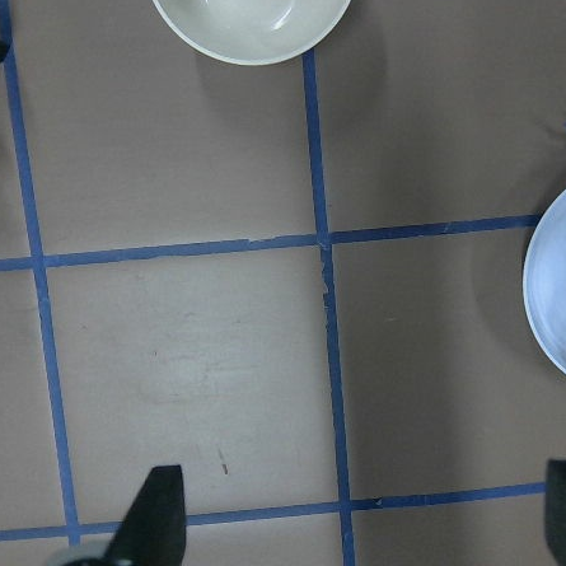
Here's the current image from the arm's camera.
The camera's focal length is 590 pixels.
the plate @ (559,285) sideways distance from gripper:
7.6 in right.
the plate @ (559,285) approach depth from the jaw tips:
13.7 in.
